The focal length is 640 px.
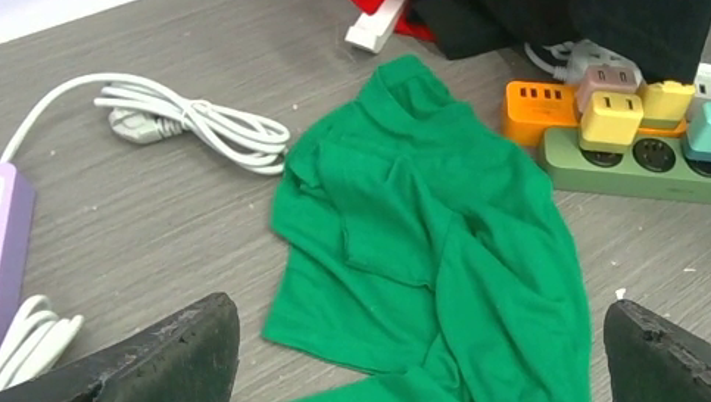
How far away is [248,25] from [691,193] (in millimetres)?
442

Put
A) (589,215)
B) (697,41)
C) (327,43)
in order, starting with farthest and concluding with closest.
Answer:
(327,43)
(589,215)
(697,41)

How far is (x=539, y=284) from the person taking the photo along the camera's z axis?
42.9 centimetres

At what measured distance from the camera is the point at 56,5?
25.71 inches

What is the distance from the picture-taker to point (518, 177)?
0.483 m

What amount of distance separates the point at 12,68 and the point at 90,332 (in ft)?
0.954

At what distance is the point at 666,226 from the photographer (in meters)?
0.499

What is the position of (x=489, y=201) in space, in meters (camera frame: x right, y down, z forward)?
(0.103, 0.000, 0.478)

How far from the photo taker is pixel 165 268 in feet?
1.594

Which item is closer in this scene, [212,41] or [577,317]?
[577,317]

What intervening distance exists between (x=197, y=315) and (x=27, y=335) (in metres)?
0.342

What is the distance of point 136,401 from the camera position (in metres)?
0.100

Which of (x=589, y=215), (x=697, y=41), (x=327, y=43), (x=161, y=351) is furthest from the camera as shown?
(x=327, y=43)

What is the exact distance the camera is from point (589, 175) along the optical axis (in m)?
0.505

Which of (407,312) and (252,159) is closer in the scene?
(407,312)

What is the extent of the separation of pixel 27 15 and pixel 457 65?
1.346 ft

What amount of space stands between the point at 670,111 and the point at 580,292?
0.185 meters

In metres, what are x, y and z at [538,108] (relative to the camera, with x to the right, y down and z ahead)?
(0.158, -0.080, 0.536)

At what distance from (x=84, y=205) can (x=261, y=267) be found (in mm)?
151

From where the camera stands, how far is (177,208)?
518 millimetres

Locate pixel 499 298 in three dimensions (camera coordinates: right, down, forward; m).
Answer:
(0.099, 0.067, 0.425)

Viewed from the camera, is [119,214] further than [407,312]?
Yes

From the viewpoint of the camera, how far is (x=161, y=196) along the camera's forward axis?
0.525 m
